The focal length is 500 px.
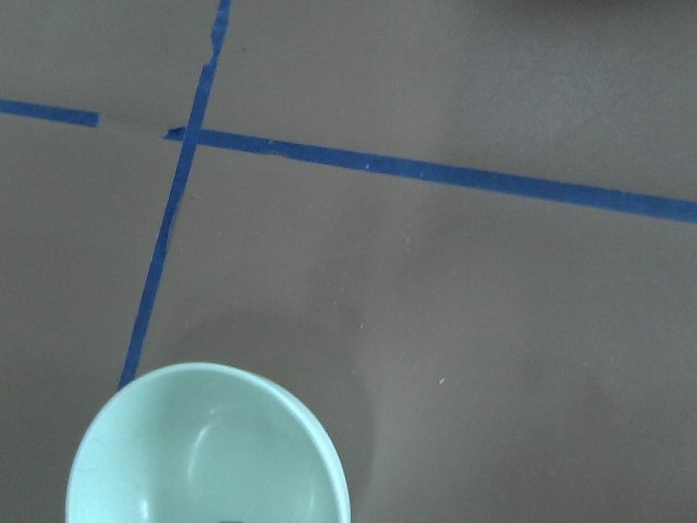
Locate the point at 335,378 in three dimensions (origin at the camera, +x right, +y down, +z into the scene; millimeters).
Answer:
(-7, 63, 265)

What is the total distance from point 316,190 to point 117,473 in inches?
7.03

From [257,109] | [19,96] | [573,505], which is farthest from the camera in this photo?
[19,96]

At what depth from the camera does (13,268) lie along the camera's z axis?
0.331 m

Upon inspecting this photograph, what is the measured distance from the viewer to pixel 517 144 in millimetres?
255

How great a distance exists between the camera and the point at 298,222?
11.07 inches

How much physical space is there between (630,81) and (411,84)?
10.8cm

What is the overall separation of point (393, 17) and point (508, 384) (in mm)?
205

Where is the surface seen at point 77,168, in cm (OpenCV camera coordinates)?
(-17.7, -5.9, 32.7)

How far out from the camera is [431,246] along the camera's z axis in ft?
0.854

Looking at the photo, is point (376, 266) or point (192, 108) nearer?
point (376, 266)

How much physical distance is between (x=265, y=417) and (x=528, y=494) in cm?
13.4

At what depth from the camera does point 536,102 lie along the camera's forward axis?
25.5 centimetres

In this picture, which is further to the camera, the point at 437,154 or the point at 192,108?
the point at 192,108

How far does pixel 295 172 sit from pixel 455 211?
0.304ft

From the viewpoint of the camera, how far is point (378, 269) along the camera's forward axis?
0.874 ft

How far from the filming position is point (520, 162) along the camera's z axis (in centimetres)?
25.4

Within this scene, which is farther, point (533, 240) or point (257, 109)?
point (257, 109)

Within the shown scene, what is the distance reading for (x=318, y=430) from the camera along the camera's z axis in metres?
0.221

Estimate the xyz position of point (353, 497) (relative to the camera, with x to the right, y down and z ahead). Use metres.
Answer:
(0.002, 0.121, 0.256)

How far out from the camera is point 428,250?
261mm

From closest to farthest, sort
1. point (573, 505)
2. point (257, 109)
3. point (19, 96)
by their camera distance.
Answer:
point (573, 505), point (257, 109), point (19, 96)

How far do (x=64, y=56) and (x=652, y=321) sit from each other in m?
0.388
